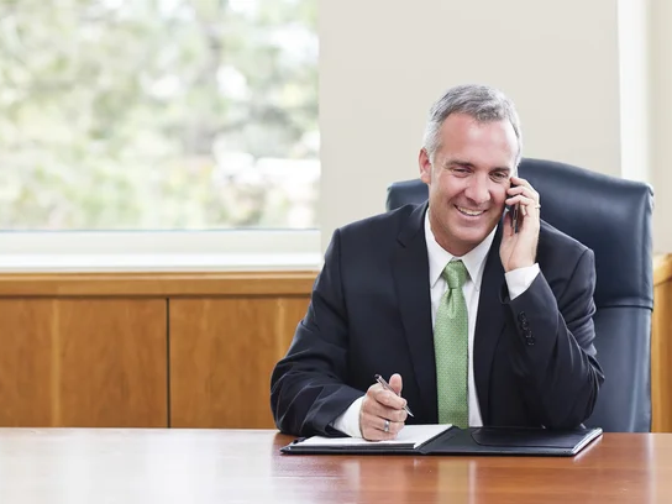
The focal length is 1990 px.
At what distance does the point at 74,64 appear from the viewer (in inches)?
276

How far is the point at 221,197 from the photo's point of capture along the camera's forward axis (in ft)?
22.5

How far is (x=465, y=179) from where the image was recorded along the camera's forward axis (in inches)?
163

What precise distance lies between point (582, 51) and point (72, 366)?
1801 millimetres

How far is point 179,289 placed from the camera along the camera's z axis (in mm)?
5913

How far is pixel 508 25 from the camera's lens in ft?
18.3

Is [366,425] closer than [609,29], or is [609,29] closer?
[366,425]

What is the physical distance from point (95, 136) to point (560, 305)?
3219 millimetres

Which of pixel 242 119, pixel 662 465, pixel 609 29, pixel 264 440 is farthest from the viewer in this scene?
pixel 242 119

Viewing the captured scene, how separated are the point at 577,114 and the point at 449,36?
44 cm

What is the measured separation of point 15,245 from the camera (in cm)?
696

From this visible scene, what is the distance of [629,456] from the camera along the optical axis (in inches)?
130

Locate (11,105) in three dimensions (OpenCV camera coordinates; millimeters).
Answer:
(-1151, -520, 7073)

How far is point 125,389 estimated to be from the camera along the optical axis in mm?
5985

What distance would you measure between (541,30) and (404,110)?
1.57ft

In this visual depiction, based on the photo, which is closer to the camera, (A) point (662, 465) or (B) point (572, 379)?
(A) point (662, 465)

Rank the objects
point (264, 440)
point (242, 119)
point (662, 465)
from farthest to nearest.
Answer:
point (242, 119) > point (264, 440) > point (662, 465)

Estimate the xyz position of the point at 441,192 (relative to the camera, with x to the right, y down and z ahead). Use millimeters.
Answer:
(223, -126, 4196)

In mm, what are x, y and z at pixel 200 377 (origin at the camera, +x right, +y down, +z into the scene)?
(-403, 374, 5939)

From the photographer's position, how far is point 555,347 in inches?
152

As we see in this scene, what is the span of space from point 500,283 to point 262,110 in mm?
2856

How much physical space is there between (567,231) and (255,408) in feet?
5.73

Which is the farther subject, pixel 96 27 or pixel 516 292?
pixel 96 27
